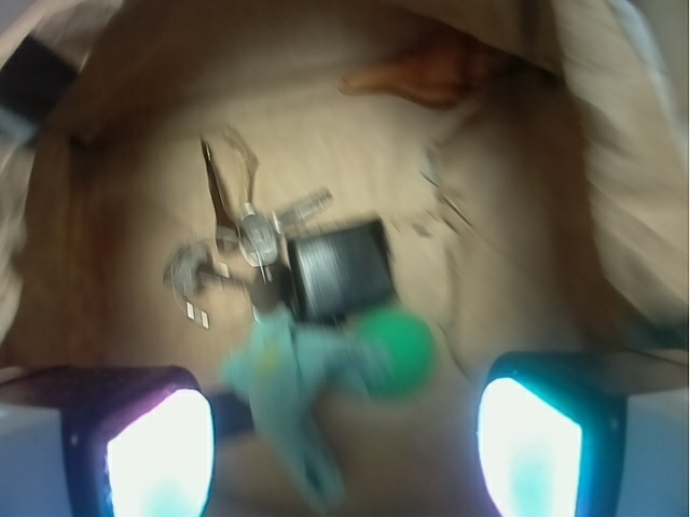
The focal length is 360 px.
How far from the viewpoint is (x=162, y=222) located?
0.646ft

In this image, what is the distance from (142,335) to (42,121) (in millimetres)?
126

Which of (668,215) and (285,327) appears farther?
(285,327)

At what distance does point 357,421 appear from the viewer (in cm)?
19.0

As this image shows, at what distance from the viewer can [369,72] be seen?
0.602 ft

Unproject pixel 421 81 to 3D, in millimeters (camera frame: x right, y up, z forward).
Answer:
(46, 91, 173)

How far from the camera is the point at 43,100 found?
0.359 feet

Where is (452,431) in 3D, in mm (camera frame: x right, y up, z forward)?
(66, -89, 186)

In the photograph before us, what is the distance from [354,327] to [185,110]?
14.9cm

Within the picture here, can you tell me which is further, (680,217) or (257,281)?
(257,281)

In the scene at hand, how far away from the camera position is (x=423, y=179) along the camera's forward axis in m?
0.189

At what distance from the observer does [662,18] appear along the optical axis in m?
0.162

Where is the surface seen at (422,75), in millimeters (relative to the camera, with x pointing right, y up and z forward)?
(46, 93, 171)

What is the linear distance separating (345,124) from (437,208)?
0.219 ft

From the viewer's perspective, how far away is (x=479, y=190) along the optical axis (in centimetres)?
18.5

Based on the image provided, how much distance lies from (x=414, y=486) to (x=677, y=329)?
0.507 feet

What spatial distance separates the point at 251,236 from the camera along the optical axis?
0.629 ft

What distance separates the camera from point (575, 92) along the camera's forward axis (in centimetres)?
8.8

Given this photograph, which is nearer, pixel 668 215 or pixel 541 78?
pixel 668 215

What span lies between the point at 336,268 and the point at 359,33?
0.393ft

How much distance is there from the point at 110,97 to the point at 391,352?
0.603 feet
